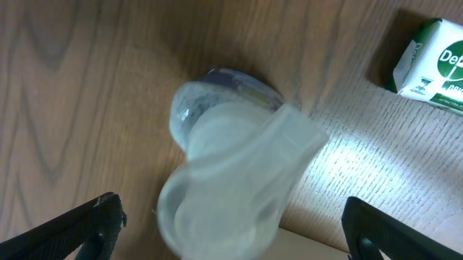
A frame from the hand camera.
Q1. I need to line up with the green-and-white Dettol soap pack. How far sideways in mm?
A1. 144 millimetres to the right

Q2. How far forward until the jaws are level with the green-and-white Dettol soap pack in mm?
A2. Approximately 100 millimetres

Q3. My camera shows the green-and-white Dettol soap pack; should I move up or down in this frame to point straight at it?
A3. Up

